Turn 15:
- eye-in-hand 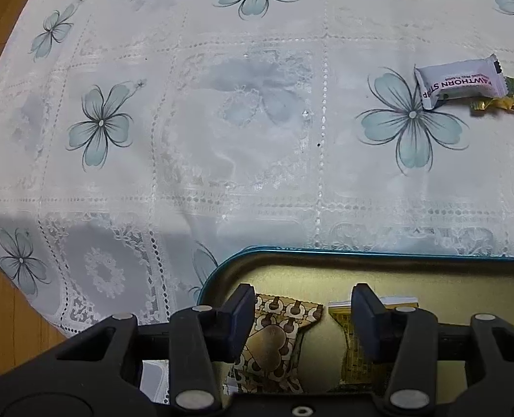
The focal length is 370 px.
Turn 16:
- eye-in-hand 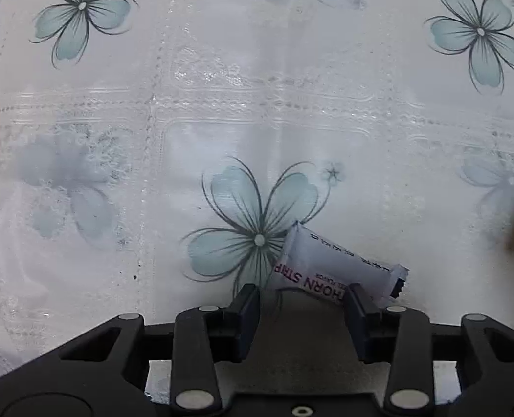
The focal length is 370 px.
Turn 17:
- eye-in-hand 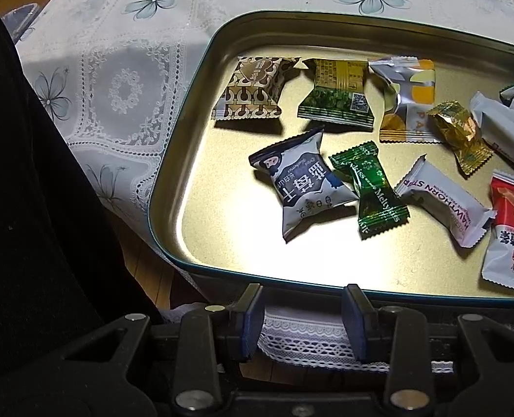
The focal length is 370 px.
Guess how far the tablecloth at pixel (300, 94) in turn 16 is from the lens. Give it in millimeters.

about 180 mm

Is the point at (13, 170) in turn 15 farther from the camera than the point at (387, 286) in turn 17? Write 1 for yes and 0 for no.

1

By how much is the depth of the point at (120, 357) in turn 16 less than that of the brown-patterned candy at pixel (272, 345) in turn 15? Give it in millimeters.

121 mm

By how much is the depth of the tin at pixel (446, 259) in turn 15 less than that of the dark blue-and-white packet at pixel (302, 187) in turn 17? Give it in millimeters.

36 mm

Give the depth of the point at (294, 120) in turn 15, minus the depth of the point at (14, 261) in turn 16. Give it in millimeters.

64 mm

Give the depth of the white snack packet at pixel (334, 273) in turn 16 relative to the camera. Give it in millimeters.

about 174 mm

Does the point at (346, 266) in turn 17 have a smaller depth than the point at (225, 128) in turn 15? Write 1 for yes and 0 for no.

1

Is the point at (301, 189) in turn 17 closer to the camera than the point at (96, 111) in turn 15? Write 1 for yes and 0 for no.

1

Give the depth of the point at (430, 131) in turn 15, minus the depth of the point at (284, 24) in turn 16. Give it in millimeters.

44 mm

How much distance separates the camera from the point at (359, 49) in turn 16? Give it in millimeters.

about 179 mm

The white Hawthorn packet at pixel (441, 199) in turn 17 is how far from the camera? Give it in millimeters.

about 198 mm

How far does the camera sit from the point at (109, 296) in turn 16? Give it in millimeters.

about 183 mm

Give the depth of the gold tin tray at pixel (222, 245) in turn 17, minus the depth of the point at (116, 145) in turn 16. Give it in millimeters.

46 mm

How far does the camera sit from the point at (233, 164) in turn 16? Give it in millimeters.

about 181 mm

